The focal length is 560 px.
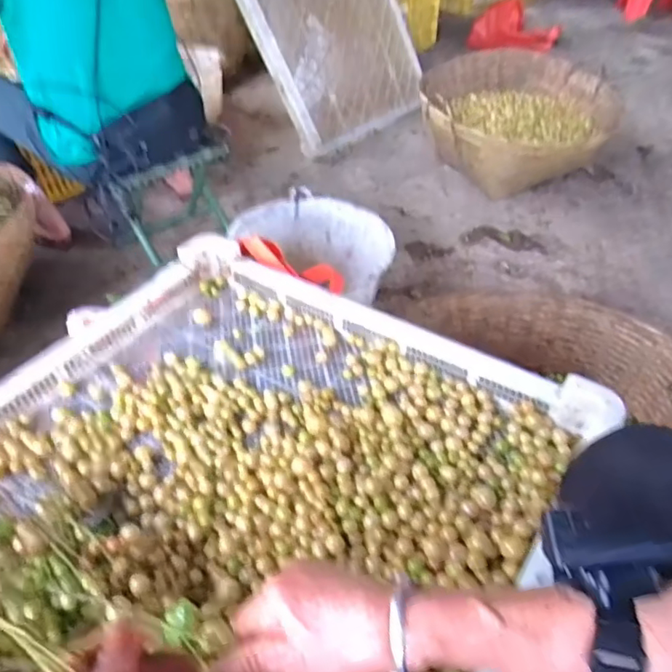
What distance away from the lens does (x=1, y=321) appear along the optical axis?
111.3 cm

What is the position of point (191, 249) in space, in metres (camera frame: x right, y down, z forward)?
(-0.198, -0.119, 0.766)

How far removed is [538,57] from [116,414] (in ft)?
4.714

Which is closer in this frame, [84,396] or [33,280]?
[84,396]

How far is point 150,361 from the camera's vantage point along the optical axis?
2.250ft

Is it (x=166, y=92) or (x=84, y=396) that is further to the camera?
(x=166, y=92)

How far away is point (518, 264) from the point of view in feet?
4.065

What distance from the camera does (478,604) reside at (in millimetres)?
305

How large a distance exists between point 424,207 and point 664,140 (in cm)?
74.7

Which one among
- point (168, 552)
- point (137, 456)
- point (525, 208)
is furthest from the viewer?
point (525, 208)

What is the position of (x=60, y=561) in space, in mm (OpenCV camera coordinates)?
(-219, 180, 445)

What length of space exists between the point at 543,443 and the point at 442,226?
0.848 m

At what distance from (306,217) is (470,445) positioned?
66.8 centimetres

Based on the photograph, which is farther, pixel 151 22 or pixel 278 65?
pixel 278 65

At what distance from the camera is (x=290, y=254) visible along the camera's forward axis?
114.7 cm

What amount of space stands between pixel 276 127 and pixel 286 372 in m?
1.235

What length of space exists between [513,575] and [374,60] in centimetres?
154.9

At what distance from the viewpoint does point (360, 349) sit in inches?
26.84

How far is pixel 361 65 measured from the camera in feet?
5.302

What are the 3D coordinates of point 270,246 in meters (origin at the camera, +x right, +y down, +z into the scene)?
(-0.095, -0.129, 0.811)

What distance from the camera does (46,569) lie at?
439 millimetres

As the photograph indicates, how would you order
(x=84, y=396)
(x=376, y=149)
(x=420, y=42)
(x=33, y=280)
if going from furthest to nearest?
(x=420, y=42) → (x=376, y=149) → (x=33, y=280) → (x=84, y=396)

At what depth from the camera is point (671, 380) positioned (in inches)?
31.62
